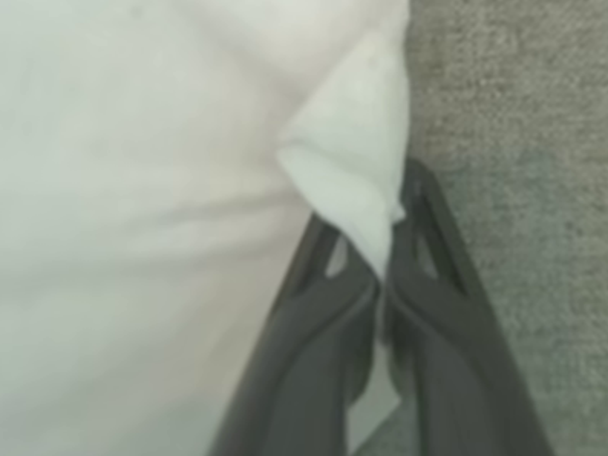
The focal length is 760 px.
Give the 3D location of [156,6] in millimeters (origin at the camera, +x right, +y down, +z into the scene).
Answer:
(-19, -28, 95)

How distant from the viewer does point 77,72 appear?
98mm

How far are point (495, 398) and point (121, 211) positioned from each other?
0.054 meters

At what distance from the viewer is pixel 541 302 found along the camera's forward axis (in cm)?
9.5

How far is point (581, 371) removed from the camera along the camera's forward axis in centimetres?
9.6

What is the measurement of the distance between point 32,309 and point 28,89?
0.029 metres

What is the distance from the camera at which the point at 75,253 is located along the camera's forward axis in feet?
0.333

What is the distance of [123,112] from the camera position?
9.8cm

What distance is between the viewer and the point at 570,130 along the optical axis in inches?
3.58

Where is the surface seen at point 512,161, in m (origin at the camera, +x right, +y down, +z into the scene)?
(0.026, -0.008, 0.093)

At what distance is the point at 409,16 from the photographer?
0.299ft

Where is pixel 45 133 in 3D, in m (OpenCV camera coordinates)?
(-0.033, -0.012, 0.100)

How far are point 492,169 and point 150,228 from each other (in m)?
0.044

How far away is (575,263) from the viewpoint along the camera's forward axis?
0.094 meters

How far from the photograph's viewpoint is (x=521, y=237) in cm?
9.4

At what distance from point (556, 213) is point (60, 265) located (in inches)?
2.52

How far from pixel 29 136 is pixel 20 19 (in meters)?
0.016

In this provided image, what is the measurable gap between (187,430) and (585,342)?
2.04 inches
